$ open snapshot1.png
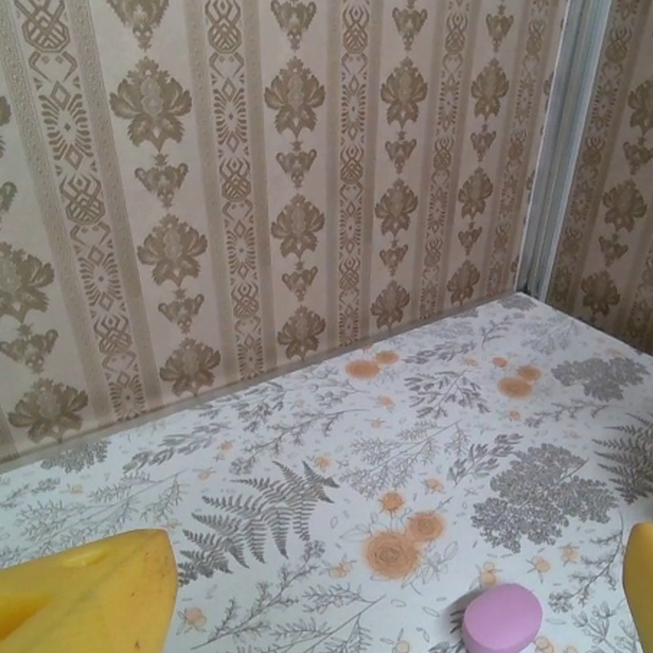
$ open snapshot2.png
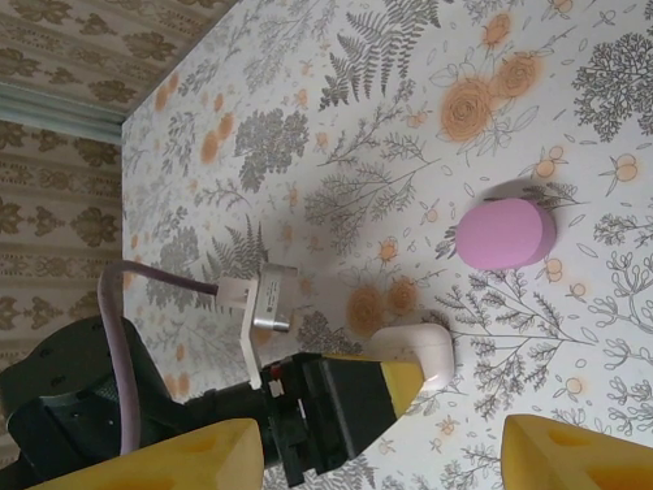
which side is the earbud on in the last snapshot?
right
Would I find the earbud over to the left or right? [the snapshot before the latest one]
right
